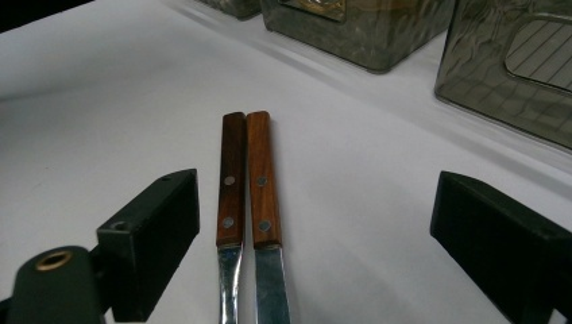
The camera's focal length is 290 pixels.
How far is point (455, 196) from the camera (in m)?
0.08
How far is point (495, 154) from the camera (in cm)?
15.9
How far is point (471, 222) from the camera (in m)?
0.08
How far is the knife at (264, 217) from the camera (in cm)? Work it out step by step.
Physical span ≈ 1.3 cm
Opposite edges: (252, 218), (278, 217)
Apparent span = √((278 - 252)² + (218 - 217)²) = 26 px
Depth = focal length × physical span / apparent span = 290 × 1.3 / 26 = 14.5 cm
